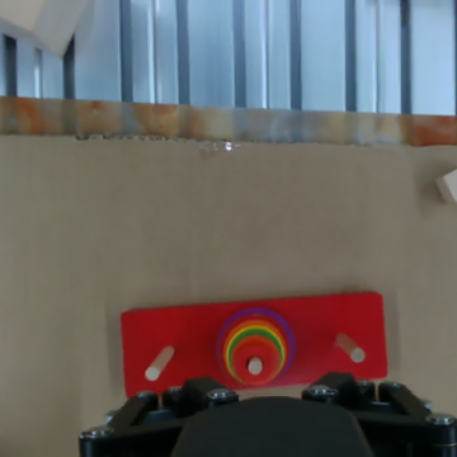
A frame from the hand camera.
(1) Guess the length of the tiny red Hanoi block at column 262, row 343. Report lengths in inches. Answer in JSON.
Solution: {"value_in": 7.1}
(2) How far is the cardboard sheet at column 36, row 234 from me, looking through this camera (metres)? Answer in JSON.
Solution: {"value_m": 0.401}
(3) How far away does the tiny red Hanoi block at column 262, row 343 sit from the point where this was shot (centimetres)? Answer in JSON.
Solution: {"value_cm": 35.0}
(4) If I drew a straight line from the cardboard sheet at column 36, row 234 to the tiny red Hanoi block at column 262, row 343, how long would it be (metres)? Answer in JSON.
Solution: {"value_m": 0.179}
